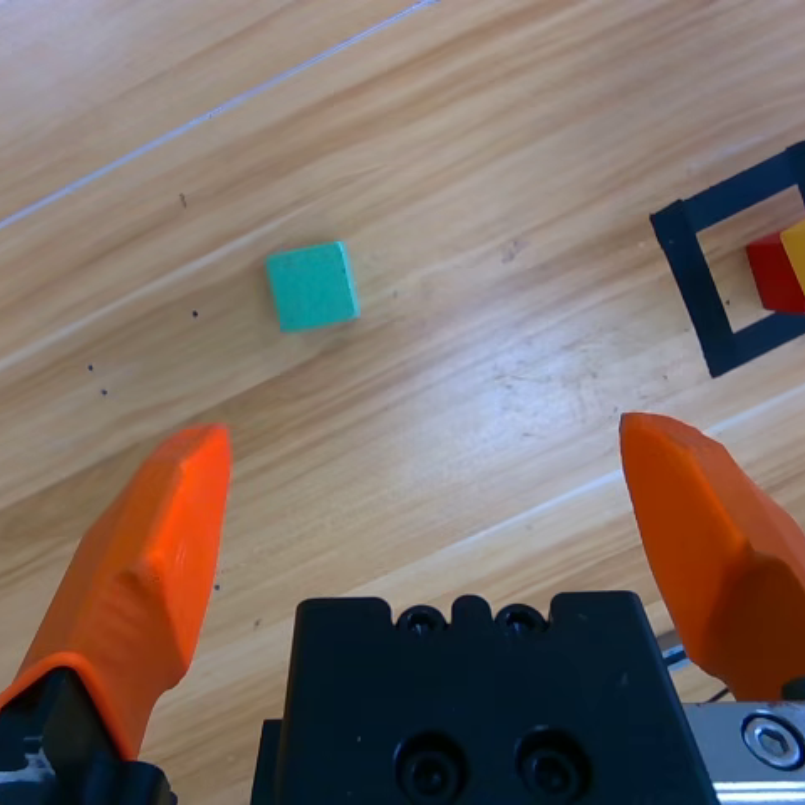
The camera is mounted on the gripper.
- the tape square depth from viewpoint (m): 0.372
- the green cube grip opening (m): 0.042
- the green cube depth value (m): 0.333
